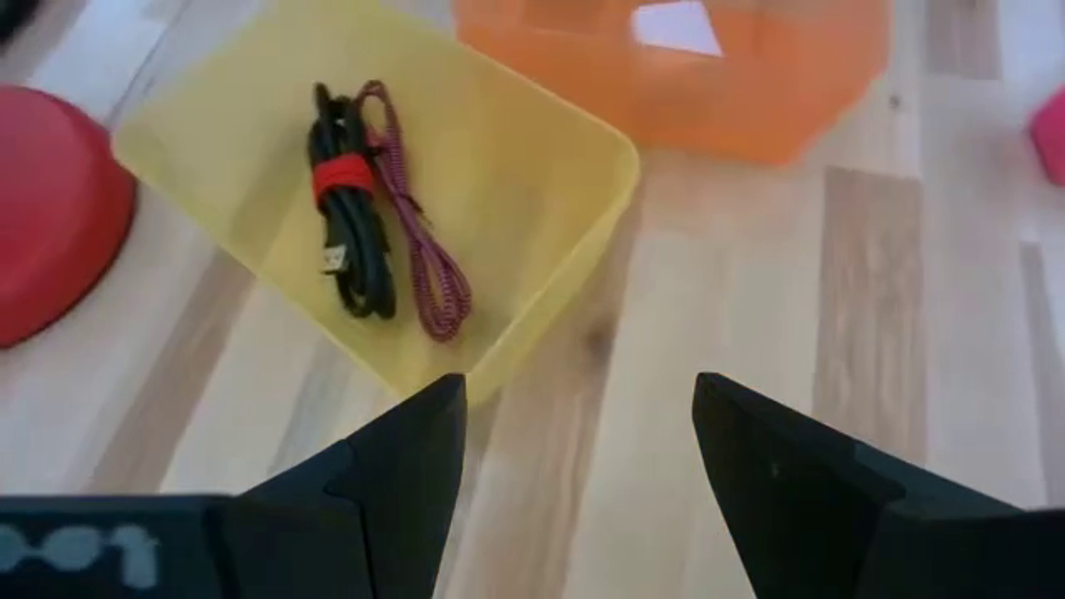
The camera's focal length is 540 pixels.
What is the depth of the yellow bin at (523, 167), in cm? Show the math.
True span ~ 14.2 cm
Opposite edges: (281, 291), (478, 55)
Apparent span = sqrt((478 - 281)**2 + (291 - 55)**2) = 307 px
Depth = focal length * true span / apparent span = 540 * 14.2 / 307 = 25.0 cm
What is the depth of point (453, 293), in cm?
24.2
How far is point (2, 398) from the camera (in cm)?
24.4
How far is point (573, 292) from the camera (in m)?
0.24
